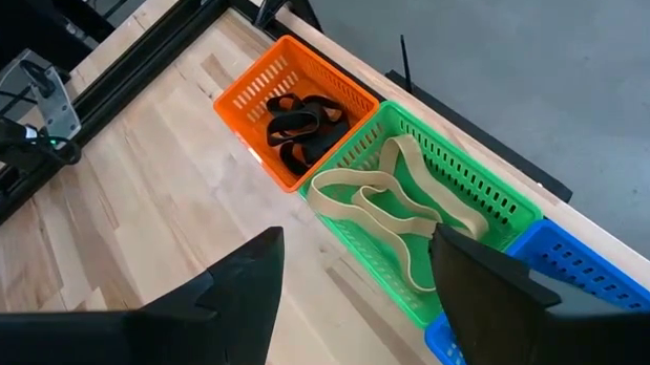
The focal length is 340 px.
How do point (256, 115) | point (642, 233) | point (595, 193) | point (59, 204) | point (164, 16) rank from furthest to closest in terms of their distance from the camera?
point (595, 193) > point (642, 233) > point (164, 16) > point (59, 204) > point (256, 115)

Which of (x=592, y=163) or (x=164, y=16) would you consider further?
(x=592, y=163)

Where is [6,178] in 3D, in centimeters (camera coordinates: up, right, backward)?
(0.5, -48.0, -51.8)

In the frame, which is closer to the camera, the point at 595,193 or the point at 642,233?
the point at 642,233

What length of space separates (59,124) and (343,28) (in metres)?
1.338

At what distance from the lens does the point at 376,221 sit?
28.1 centimetres

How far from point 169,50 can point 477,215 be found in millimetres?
480

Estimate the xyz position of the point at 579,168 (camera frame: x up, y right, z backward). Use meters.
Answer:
(0.044, 0.787, -1.043)

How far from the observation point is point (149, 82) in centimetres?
51.3

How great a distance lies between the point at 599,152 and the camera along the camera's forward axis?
1039 mm

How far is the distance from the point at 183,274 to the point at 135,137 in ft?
0.740

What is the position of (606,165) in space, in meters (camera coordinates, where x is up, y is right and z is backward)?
(0.052, 0.853, -1.019)

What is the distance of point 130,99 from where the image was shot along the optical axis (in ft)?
1.683

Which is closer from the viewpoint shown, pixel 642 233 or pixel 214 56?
pixel 214 56

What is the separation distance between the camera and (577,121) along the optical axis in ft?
3.586

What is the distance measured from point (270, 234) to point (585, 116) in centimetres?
132.9

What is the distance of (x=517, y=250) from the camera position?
0.716 ft

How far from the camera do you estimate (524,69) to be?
47.86 inches

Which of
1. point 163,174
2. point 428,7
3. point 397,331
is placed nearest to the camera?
point 397,331

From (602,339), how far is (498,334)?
0.026m

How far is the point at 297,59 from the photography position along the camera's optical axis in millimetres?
382

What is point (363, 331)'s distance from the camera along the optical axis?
0.288m

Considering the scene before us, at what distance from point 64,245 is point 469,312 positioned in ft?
1.741
